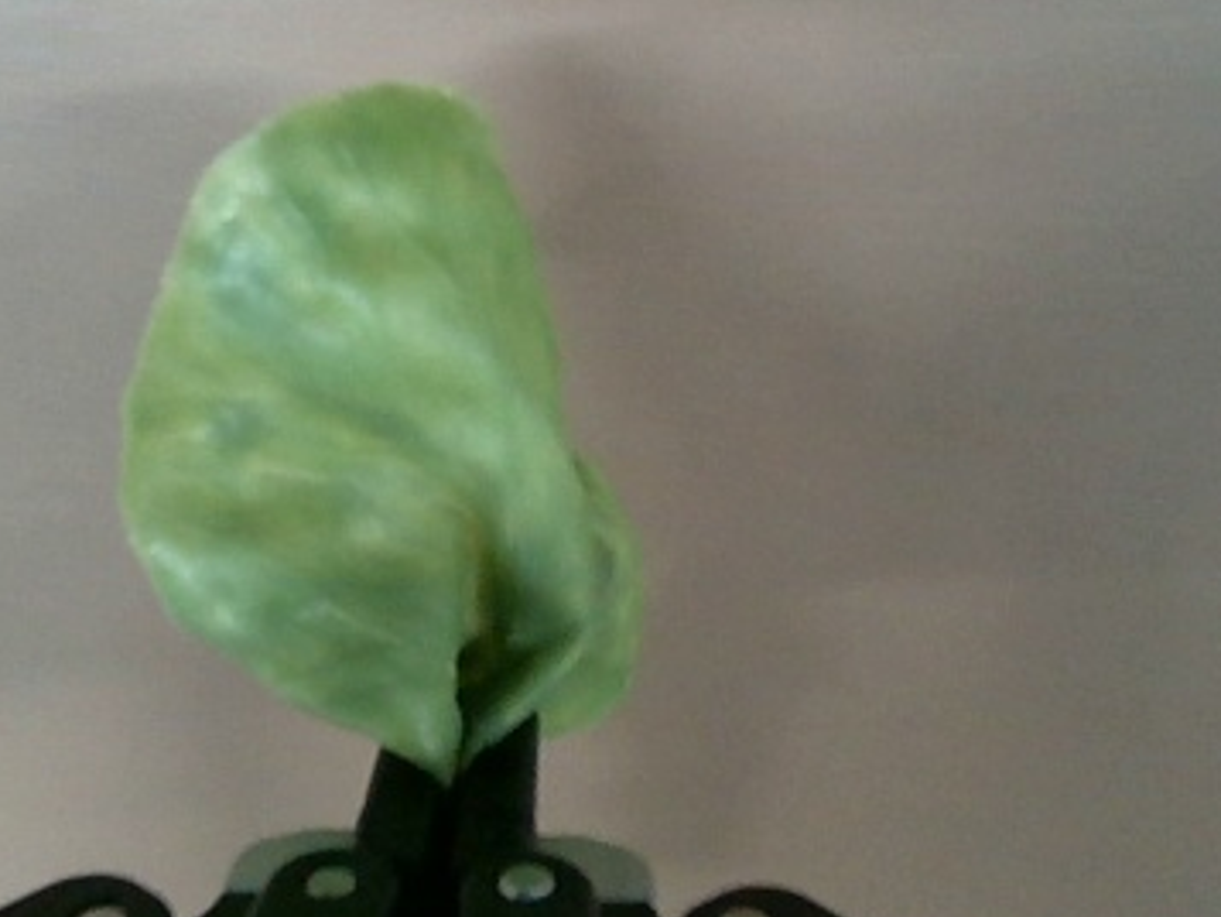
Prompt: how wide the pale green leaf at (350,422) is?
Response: Maybe 51 mm.

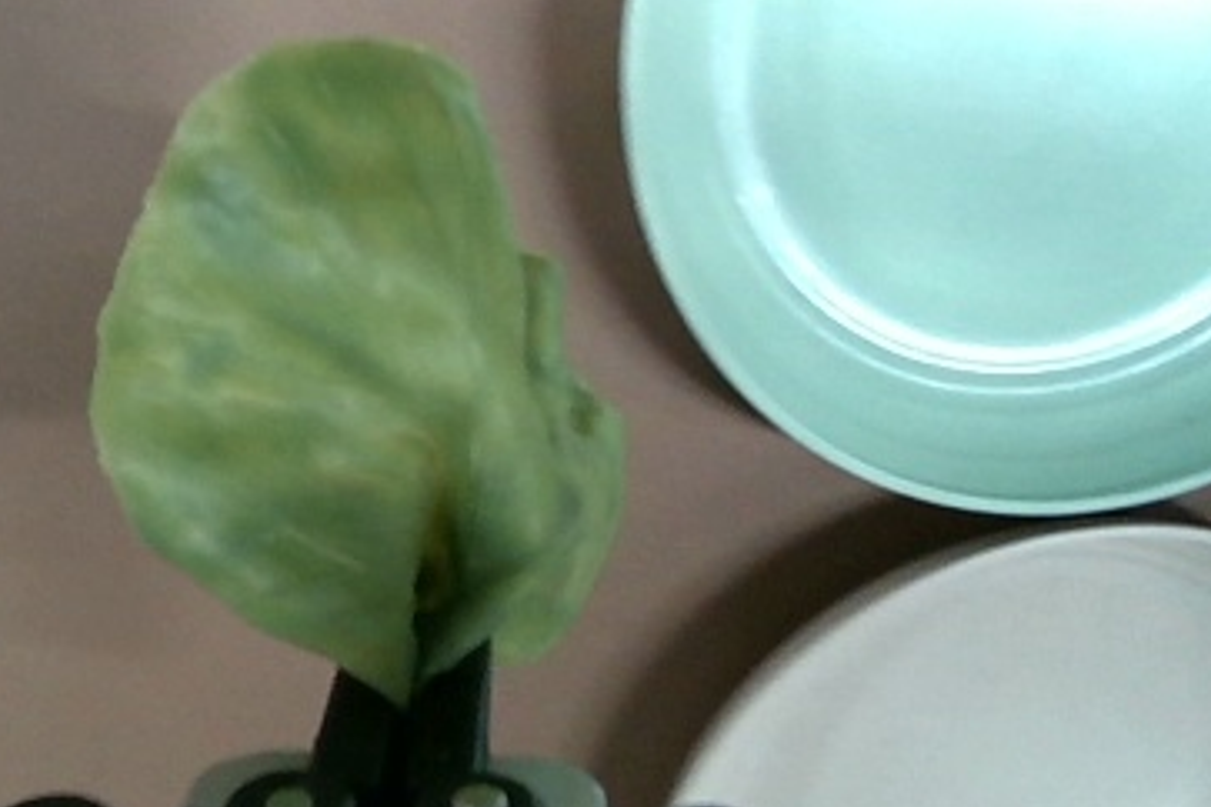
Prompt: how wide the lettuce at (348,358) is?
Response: Maybe 52 mm.

